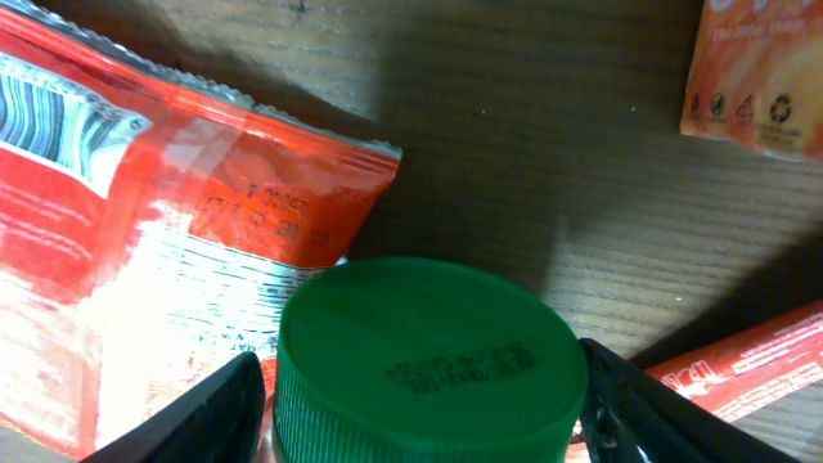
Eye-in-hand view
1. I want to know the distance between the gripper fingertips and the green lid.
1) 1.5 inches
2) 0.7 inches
2)
